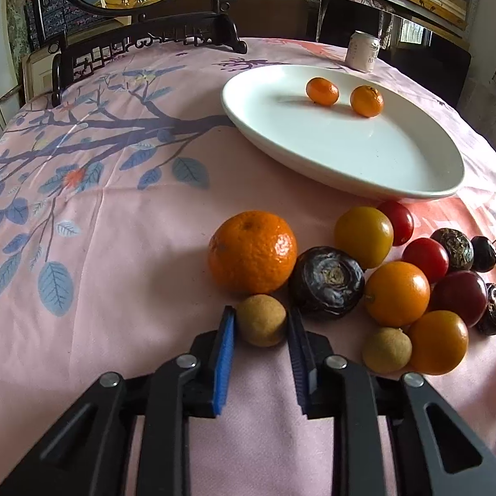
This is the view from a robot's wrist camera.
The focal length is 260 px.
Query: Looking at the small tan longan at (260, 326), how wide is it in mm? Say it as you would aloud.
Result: twenty-two millimetres
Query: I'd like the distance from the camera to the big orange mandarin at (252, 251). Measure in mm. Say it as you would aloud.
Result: one hundred thirteen millimetres
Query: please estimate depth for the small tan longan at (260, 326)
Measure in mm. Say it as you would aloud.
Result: one hundred seven millimetres
